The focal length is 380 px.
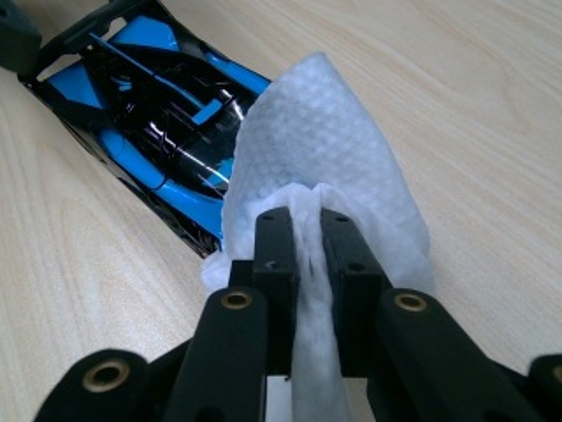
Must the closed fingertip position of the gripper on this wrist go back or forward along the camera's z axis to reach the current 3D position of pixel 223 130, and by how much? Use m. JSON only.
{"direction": "forward", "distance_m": 0.018}

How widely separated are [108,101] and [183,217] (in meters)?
0.057

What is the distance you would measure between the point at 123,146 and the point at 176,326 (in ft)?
0.215

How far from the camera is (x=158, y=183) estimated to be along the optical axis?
0.130 meters

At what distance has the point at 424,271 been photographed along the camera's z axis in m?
0.100

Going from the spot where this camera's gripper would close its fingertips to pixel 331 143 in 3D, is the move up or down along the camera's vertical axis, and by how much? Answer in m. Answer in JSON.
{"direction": "up", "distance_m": 0.023}

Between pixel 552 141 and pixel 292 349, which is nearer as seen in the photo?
pixel 292 349

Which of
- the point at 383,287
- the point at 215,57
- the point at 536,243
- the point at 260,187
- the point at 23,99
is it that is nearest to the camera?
the point at 383,287

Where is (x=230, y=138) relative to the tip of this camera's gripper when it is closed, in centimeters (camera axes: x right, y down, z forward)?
(-2.0, -3.1, 1.6)

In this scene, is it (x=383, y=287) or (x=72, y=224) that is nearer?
(x=383, y=287)

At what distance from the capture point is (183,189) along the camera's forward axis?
0.129m

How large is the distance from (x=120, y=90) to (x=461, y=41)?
0.504 feet

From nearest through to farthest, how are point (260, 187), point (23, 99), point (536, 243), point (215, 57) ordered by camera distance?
point (260, 187) < point (536, 243) < point (215, 57) < point (23, 99)

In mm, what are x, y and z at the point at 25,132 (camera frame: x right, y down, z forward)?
(-122, -37, 175)

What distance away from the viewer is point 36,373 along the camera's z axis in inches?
4.71

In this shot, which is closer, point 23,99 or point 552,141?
point 552,141

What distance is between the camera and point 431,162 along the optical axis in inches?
5.85

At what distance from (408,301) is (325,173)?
1.50 inches

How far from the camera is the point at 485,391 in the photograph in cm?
4.9

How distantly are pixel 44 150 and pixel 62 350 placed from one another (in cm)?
9.4

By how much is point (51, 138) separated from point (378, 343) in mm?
172

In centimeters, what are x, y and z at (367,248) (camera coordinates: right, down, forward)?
(1.7, 0.8, 7.8)

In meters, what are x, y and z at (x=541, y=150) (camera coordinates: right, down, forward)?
(0.098, -0.023, 0.147)

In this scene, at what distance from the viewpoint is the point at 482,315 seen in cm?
11.9

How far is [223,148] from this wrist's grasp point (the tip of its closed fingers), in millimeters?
40

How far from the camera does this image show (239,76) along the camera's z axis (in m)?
0.144

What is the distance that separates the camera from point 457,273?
0.414 ft
